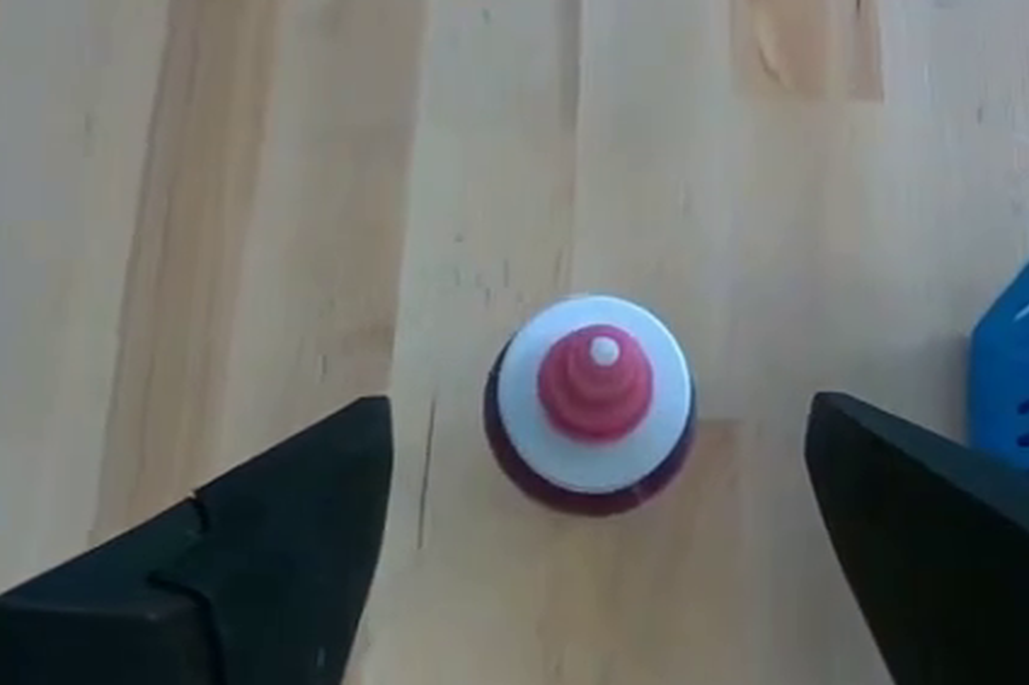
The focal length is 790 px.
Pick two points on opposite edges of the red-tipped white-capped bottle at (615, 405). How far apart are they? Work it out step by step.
Real span ≈ 3.0 cm
Endpoints: (485, 405), (693, 405)
Span in the image = 693 − 485 = 208 px
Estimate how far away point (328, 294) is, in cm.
21.4
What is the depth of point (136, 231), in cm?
21.9
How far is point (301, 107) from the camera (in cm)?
22.8
